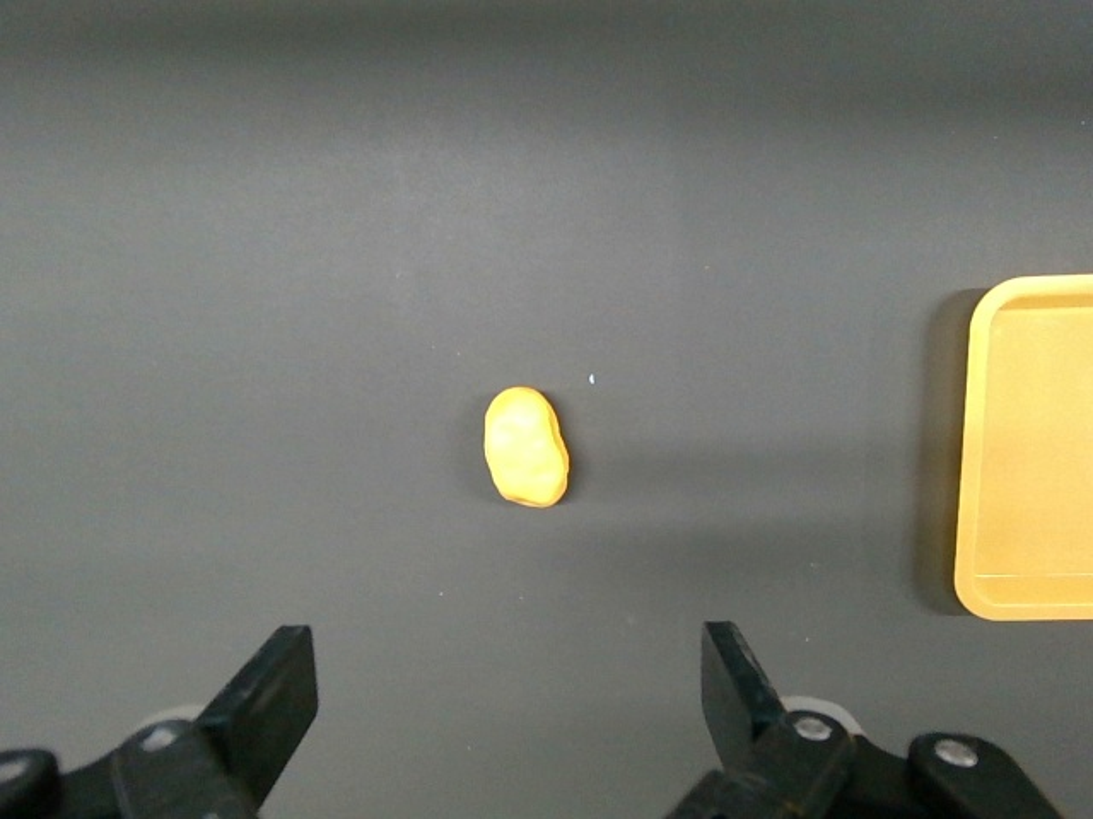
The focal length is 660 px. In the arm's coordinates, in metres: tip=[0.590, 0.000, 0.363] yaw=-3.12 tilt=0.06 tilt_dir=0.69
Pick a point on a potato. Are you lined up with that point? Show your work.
Potato: pixel (528, 447)
Where the gripper would land: (558, 445)
Error right in the image ≈ -0.022 m
Error up in the image ≈ 0.000 m
Image right, in the arm's axes = (cos(yaw), sin(yaw)) = (cos(-3.12), sin(-3.12)) = (-1.000, -0.022)
Image up, in the arm's axes = (-sin(yaw), cos(yaw)) = (0.022, -1.000)
Move = error right * image right + error up * image up = -0.022 * (-1.000, -0.022) + 0.000 * (0.022, -1.000) = (0.022, 0.000) m
Goal = tip + move = (0.590, 0.000) + (0.022, 0.000) = (0.612, 0.000) m
Length of the move = sqrt(0.022^2 + 0.000^2) = 0.022 m
Lined up (within 0.02 m)? 0.022 >= 0.02, so no
